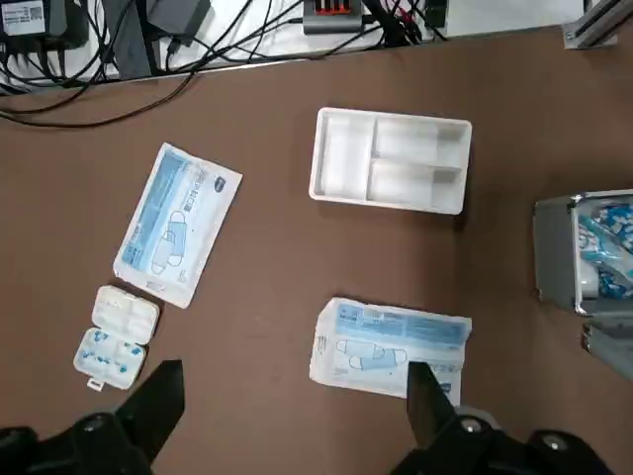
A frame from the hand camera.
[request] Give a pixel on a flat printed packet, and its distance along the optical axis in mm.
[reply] (388, 343), 610 mm
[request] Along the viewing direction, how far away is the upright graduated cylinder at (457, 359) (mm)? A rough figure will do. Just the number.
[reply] Upright graduated cylinder not found
